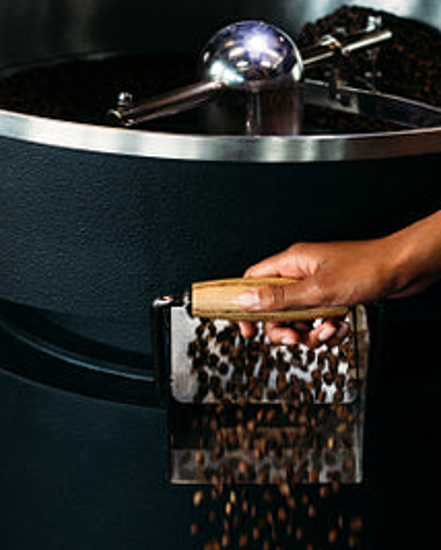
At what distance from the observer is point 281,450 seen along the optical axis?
1196 mm

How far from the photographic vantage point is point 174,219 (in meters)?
1.15

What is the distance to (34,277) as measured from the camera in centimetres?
119

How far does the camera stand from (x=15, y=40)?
1579 mm

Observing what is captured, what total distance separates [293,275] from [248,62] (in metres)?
0.28

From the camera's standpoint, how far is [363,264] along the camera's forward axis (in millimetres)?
1139

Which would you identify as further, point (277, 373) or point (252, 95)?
point (252, 95)

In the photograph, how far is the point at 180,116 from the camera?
1436 millimetres

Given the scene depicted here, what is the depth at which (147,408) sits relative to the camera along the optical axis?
1.23 m

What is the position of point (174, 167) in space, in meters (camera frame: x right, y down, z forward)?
(-0.03, -0.07, 1.13)

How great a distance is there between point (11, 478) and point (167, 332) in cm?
26

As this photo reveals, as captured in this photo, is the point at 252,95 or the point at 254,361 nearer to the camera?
the point at 254,361

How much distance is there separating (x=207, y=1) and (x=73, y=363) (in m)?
0.50

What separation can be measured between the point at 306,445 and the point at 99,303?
7.2 inches

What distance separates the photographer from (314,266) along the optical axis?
1139 mm

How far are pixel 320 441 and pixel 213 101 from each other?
1.21 ft

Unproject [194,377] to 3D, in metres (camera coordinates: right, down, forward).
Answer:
(-0.02, 0.07, 1.14)

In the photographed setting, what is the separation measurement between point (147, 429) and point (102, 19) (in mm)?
542

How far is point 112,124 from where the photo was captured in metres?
1.34

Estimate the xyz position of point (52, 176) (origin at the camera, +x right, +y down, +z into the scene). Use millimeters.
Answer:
(-119, -70, 1155)

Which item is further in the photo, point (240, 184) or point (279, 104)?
point (279, 104)
